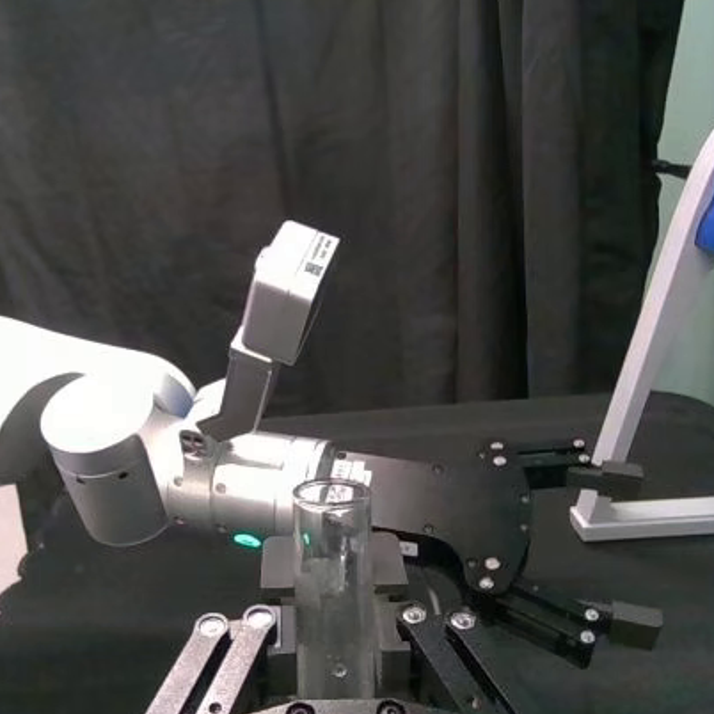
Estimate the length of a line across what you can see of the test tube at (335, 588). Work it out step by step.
Actual span ≈ 1.6 cm
Opposite edges: (295, 590), (373, 587)
Span in the image = √((373 - 295)² + (590 - 587)²) = 78 px
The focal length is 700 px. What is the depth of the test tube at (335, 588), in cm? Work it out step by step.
Distance = focal length · actual span / span in the image = 700 · 1.6 / 78 = 14.4 cm
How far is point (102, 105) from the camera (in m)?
1.203
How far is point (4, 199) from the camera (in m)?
1.286
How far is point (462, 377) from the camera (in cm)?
105.4
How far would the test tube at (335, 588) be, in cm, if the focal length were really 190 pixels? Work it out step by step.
Distance = focal length · actual span / span in the image = 190 · 1.6 / 78 = 3.9 cm
